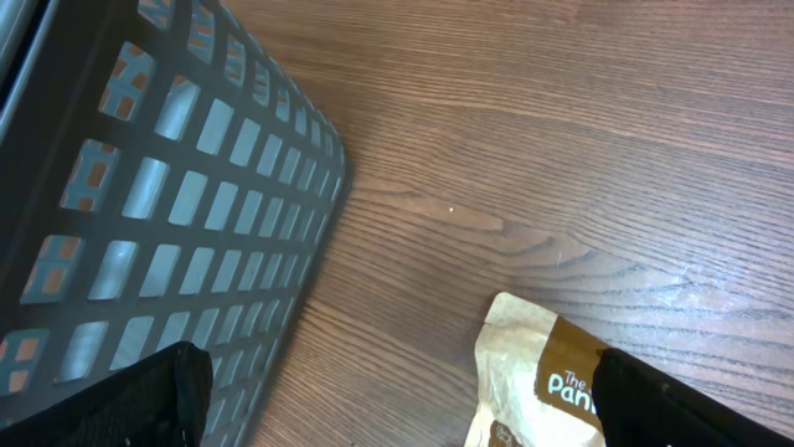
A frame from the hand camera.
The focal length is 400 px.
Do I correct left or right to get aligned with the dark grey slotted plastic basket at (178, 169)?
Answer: Left.
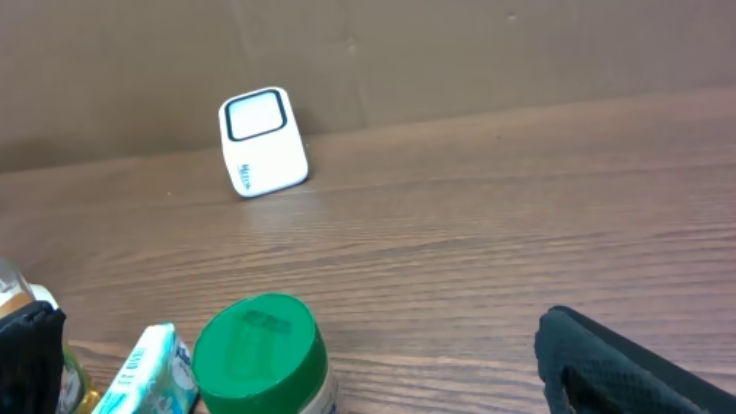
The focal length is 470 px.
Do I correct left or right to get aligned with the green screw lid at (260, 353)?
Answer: Left.
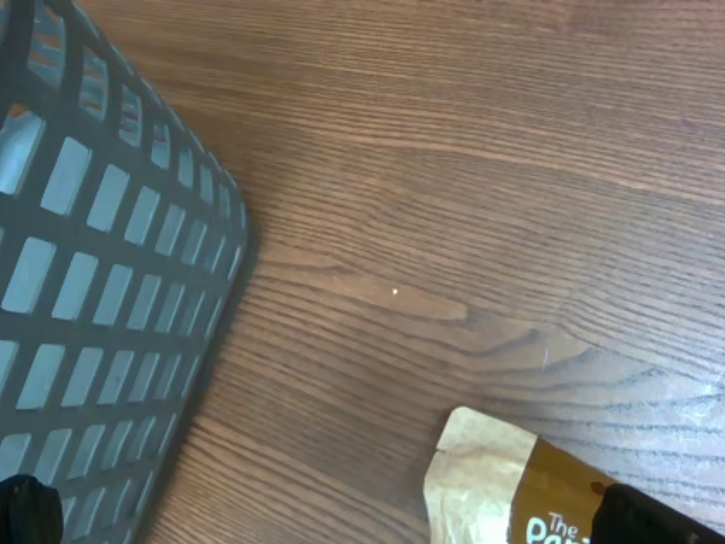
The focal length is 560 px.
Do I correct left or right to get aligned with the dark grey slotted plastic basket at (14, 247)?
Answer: Left.
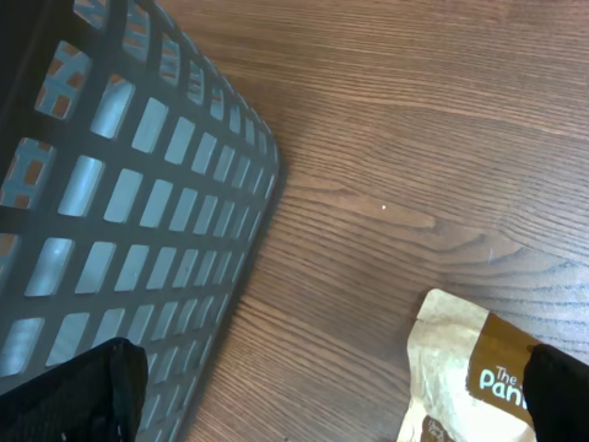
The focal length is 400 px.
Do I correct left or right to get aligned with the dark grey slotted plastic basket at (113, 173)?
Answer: Left.
